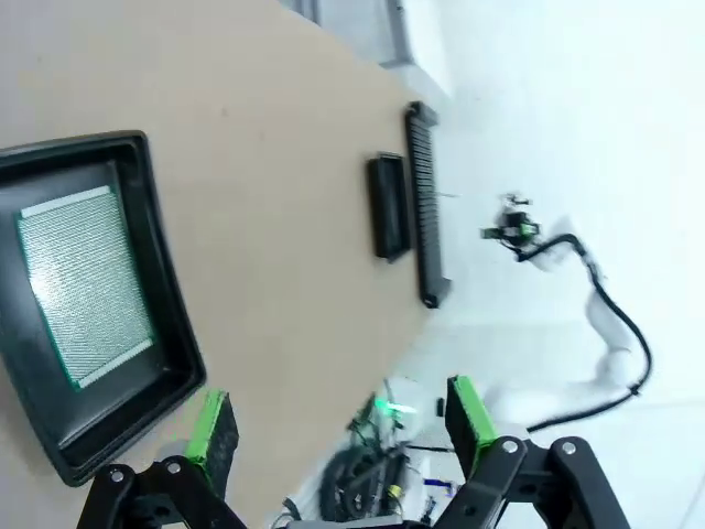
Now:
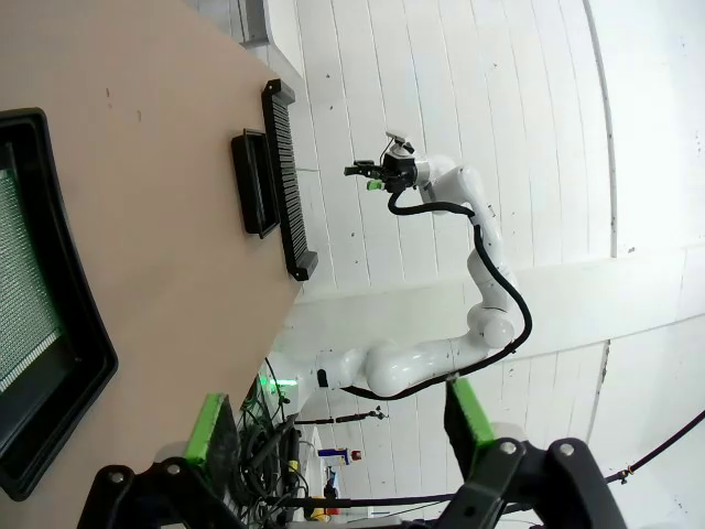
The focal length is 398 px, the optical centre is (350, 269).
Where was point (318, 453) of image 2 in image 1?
[424, 482]
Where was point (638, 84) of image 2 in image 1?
out of view
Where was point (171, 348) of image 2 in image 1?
[274, 367]
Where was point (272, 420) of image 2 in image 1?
[382, 443]
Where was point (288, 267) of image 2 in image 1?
[420, 293]
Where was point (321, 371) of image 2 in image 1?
[440, 402]
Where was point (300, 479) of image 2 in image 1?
[396, 505]
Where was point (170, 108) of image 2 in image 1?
[296, 128]
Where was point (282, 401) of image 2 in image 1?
[395, 426]
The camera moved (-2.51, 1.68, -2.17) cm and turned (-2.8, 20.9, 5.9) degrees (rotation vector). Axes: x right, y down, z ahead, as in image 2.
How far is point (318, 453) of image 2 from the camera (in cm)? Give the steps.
In image 1: (424, 482)
Lens distortion: too large to triangulate
Depth by eye ~ 123.8 cm
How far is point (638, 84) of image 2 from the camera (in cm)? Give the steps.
In image 1: out of view, so can't triangulate
Depth by eye ~ 181.2 cm
